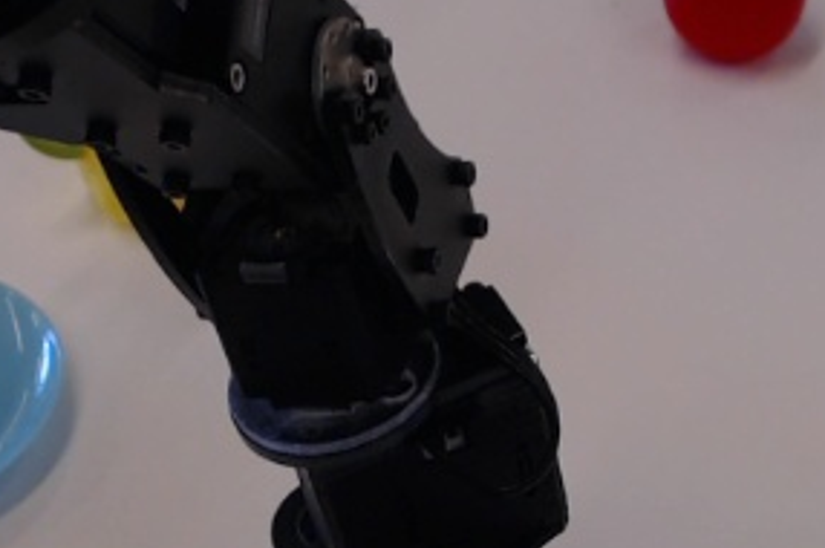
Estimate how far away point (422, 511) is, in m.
0.329
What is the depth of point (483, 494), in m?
0.332
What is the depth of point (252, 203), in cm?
30.2
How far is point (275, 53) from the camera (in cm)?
25.0
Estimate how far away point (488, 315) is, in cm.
32.4
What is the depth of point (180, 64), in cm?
24.0
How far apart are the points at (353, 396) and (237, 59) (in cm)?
7.9
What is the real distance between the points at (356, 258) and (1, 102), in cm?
6.8
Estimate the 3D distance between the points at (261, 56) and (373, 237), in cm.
4.2
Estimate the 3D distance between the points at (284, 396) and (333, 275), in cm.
3.3
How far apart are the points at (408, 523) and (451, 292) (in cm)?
4.6
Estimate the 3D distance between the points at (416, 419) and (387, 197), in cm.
4.7
